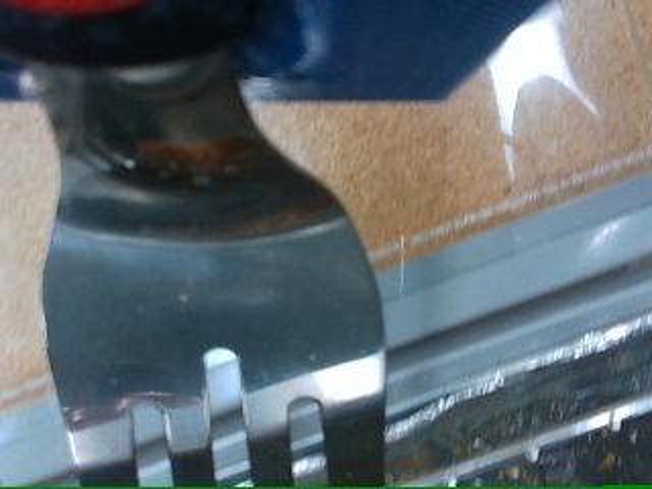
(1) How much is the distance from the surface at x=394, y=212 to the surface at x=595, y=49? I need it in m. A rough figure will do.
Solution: I'd say 0.10 m.
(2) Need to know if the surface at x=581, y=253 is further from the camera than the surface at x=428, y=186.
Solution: no
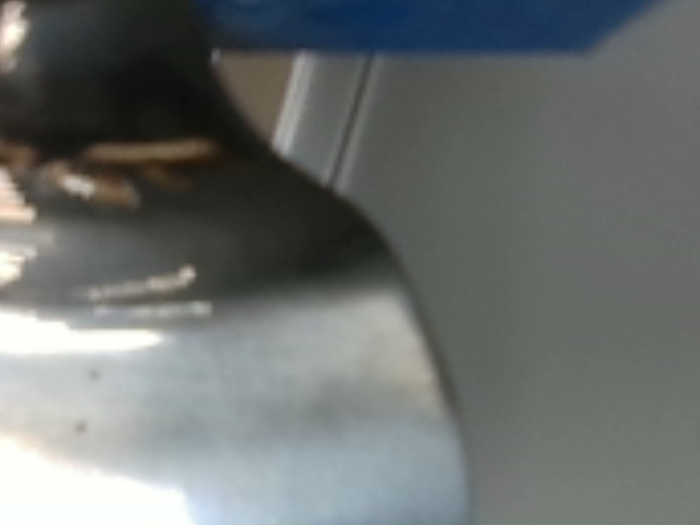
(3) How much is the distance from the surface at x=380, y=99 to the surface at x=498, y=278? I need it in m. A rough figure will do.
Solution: I'd say 0.03 m.
